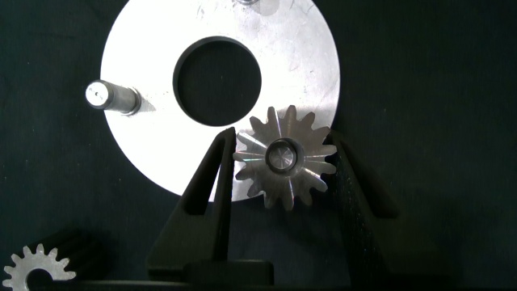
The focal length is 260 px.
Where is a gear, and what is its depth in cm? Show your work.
Location: (284, 154)
Opposite edges: (283, 203), (286, 110)
Apparent size = √((286 − 283)² + (203 − 110)²) = 93 px
Real size ≈ 4.0 cm
Depth = focal length × real size ÷ apparent size = 260 × 4.0 ÷ 93 = 11.2 cm
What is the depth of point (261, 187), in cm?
11.1
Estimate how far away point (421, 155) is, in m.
0.15
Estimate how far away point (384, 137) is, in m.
0.15
